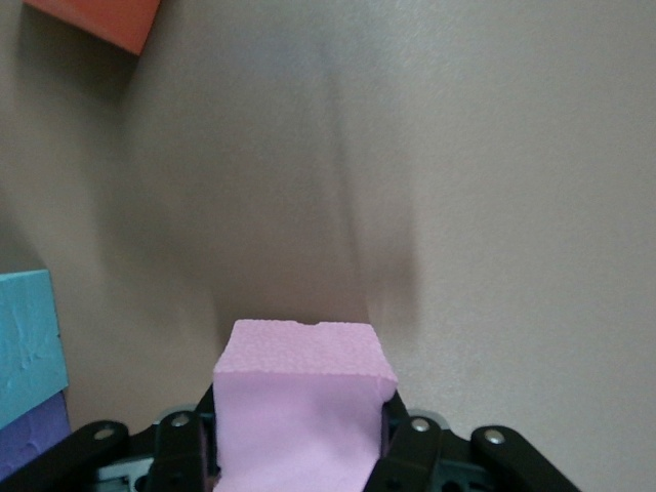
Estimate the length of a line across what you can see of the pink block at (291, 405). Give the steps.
Real size ≈ 5.2 cm
Endpoints: (215, 405), (381, 405)
Size in the image = 381 - 215 = 166 px
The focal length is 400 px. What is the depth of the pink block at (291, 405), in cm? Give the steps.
Depth = focal length × real size / size in the image = 400 × 5.2 / 166 = 12.5 cm
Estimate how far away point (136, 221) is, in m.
0.18
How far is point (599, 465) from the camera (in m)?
0.18
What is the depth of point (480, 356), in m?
0.18
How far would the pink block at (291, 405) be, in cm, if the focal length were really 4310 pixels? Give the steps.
Depth = focal length × real size / size in the image = 4310 × 5.2 / 166 = 135.0 cm
